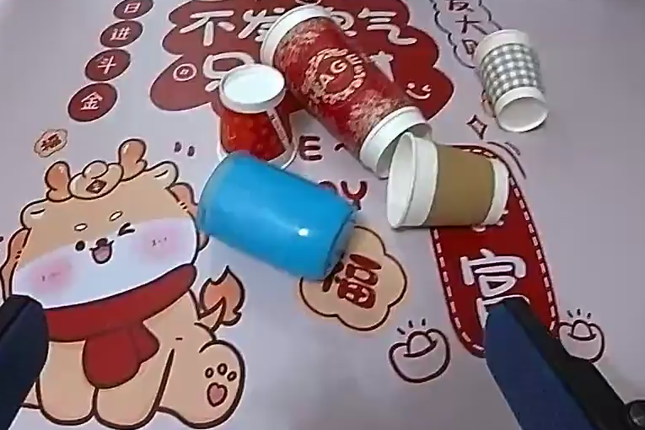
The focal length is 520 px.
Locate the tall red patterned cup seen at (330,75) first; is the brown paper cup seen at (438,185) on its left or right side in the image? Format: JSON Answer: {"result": "right"}
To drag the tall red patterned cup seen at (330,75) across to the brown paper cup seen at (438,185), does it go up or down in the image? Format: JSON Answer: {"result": "down"}
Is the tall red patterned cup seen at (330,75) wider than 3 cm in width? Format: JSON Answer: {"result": true}
